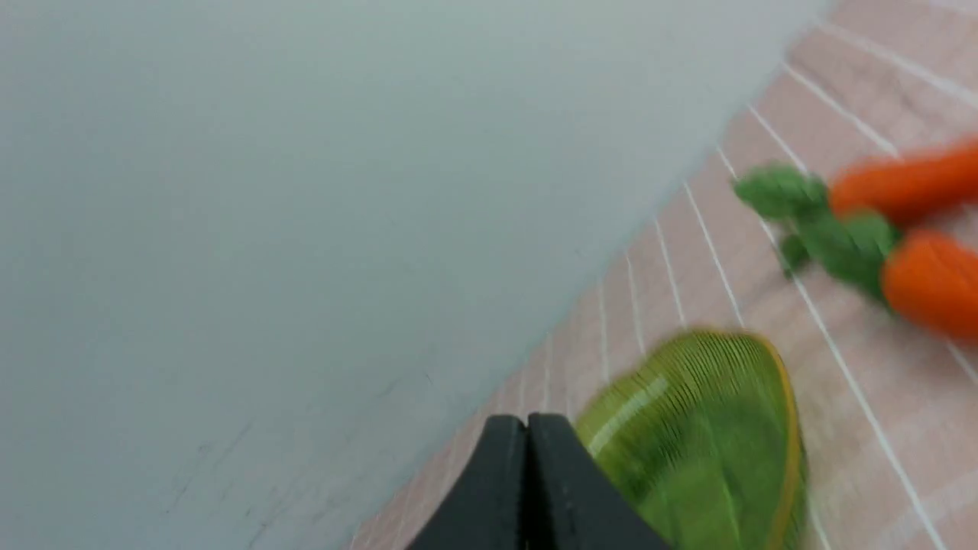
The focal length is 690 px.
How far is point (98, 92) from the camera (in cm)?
60.2
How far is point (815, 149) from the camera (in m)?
0.48
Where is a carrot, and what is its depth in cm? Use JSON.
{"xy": [911, 188], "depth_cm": 31.9}
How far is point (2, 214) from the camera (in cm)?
64.3
